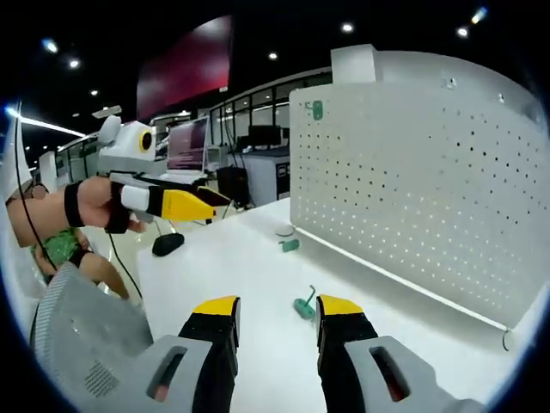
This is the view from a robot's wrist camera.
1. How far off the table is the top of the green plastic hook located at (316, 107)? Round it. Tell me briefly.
It reaches 33 centimetres.
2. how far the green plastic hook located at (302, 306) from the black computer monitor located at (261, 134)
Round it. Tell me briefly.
It's about 294 centimetres.
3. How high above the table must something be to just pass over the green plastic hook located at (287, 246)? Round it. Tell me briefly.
Its top is 2 centimetres up.
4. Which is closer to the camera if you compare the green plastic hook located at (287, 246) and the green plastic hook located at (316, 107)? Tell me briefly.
Looks like the green plastic hook located at (316, 107).
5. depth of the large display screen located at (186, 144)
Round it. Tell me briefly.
It's 69 centimetres away.
